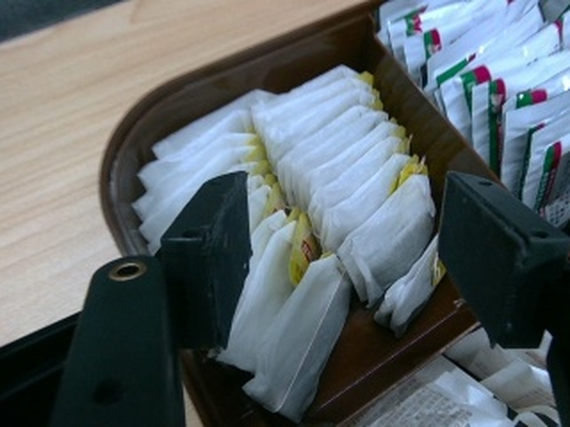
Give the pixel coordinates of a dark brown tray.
column 132, row 148
